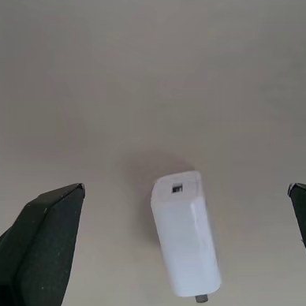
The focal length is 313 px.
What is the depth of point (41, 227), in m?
0.068
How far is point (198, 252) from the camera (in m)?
0.134
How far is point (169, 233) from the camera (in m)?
0.131
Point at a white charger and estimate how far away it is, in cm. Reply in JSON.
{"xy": [186, 233], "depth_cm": 13.1}
